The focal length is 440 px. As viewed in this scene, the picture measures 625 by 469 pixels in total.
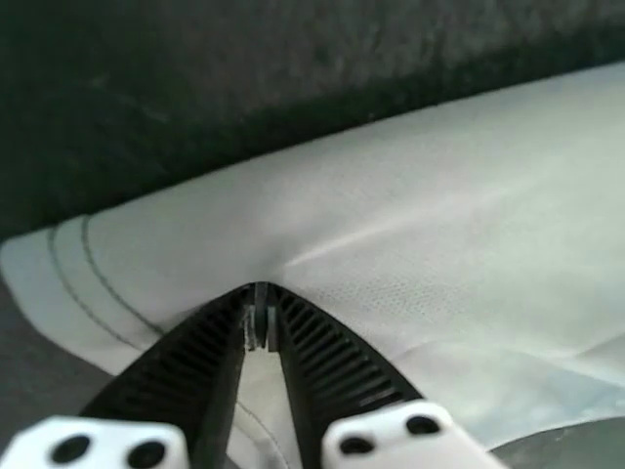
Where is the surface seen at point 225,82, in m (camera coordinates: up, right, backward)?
(0.033, -0.017, -0.100)

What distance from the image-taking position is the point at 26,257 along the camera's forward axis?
114 millimetres

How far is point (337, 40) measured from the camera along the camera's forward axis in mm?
96

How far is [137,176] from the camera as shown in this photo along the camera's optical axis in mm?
111

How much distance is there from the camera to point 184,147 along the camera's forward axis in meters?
0.107

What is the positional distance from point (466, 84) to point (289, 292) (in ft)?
0.218

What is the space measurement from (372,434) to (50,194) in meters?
0.094

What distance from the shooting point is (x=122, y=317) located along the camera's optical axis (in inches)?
4.61

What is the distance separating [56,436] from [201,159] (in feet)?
0.212

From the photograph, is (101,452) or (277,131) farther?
(277,131)

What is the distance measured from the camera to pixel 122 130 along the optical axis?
10.4 cm

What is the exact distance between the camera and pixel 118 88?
99 mm

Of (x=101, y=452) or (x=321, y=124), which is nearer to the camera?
(x=101, y=452)

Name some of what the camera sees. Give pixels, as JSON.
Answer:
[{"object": "double-stitched hem", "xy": [94, 277]}]

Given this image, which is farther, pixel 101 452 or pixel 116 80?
pixel 116 80

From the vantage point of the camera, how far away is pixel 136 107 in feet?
0.334

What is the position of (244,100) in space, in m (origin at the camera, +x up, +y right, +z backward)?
(0.029, -0.013, -0.102)

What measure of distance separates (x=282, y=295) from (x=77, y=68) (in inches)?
2.80
